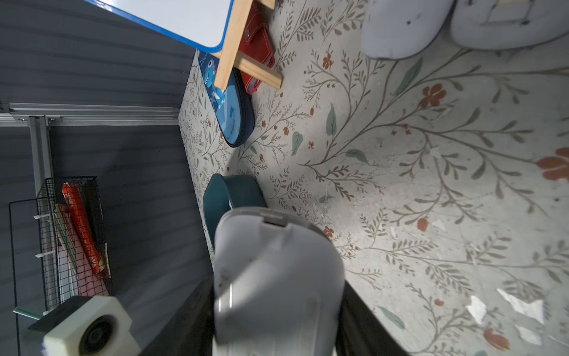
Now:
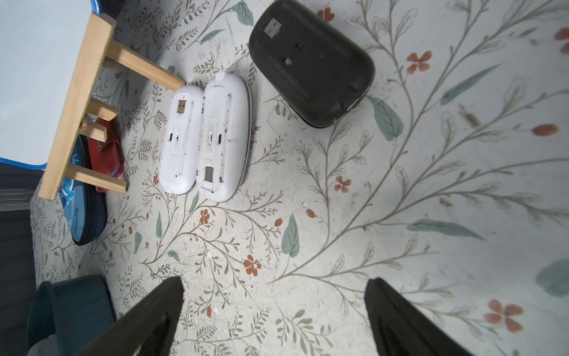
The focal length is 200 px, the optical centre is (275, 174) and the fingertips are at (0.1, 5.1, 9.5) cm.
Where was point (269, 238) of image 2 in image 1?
out of view
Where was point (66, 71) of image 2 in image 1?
out of view
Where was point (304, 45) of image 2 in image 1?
out of view
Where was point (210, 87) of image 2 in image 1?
out of view
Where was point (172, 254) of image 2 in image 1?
[355, 154]
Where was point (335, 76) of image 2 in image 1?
out of view
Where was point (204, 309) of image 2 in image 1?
[412, 221]
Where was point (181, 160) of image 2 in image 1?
out of view
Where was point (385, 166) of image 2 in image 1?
out of view
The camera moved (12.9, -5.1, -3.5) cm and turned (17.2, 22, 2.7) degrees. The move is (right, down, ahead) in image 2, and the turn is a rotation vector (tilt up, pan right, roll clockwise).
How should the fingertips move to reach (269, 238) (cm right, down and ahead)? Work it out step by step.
Same point in image 1: out of view, so can't triangulate
Depth by eye: about 18.0 cm
Right of the camera: about -0.5 cm
Down from the camera: about 5.4 cm
From the fingertips = (right, down, depth) - fingertips = (-0.5, 5.4, 18.0) - (0.1, 5.1, 9.5) = (-0.6, 0.3, 8.5) cm
Between the fingers? no
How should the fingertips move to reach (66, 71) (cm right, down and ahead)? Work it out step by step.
Same point in image 1: out of view, so can't triangulate
Depth by eye: about 18.7 cm
Right of the camera: about -19.6 cm
Down from the camera: about -9.0 cm
From the fingertips = (right, down, depth) - fingertips = (-19.6, -9.0, 18.7) - (0.1, 5.1, 9.5) = (-19.7, -14.1, 9.2) cm
Between the fingers? no
